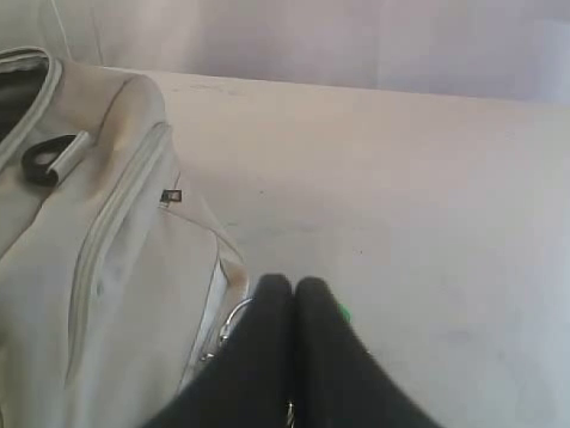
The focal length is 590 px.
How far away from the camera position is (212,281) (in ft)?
1.53

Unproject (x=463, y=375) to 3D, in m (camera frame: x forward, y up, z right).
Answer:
(0.449, -0.119, 0.132)

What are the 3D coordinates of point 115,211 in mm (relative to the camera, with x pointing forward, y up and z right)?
(325, 2, -93)

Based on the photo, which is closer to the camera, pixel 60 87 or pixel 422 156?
pixel 60 87

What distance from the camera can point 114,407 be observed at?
0.36m

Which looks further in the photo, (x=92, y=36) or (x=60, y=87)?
(x=92, y=36)

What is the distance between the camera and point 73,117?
1.284 ft

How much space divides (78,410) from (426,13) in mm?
586

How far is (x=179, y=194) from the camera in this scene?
1.659ft

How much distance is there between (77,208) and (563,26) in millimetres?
628

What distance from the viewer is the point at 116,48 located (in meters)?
0.82

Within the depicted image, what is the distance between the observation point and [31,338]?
0.27m

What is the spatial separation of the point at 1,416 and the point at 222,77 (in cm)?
57.2

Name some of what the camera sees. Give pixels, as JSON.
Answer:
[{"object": "metal ring", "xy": [232, 313]}]

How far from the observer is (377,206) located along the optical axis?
581mm

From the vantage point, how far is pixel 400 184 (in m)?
0.60

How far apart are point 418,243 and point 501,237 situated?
0.250 feet

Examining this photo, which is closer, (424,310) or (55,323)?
(55,323)
